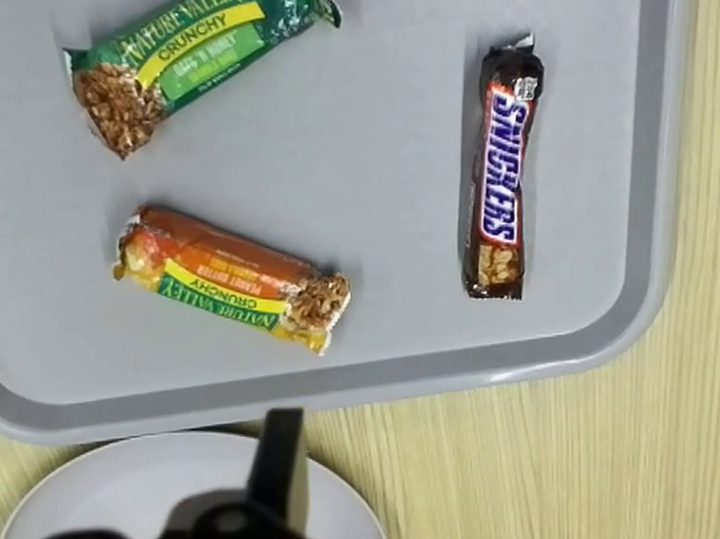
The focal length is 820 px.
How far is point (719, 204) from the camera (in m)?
0.464
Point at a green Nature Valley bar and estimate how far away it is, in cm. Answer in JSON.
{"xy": [203, 46], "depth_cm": 37.3}
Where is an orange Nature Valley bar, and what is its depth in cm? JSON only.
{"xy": [231, 280], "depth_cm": 42.8}
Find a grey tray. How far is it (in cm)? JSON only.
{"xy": [387, 132], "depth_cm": 42.6}
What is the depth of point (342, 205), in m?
0.443
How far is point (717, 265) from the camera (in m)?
0.484
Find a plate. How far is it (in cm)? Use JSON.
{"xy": [343, 510], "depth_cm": 54.4}
